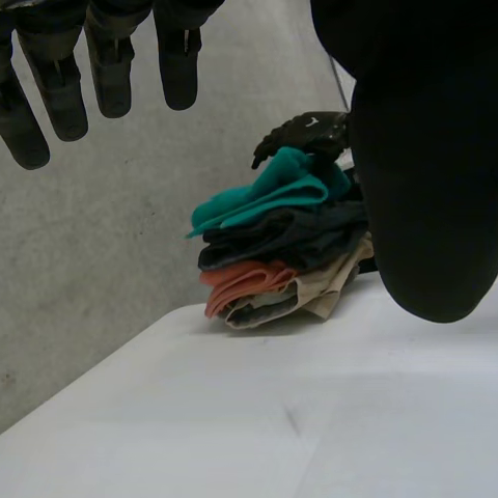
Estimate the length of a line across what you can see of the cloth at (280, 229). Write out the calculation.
Actual span ~ 8.0 cm
Opposite edges: (279, 209), (284, 262)
Apparent span = sqrt((284 - 279)**2 + (262 - 209)**2) = 53 px
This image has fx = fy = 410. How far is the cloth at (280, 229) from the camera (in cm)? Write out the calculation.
Distance from the camera = focal length * actual span / apparent span = 410 * 8.0 / 53 = 61.9 cm
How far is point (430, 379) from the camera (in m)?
0.383
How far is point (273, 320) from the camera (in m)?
0.684
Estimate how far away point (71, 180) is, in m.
0.882
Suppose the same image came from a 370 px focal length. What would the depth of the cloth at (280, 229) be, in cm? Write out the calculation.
Distance from the camera = focal length * actual span / apparent span = 370 * 8.0 / 53 = 55.8 cm
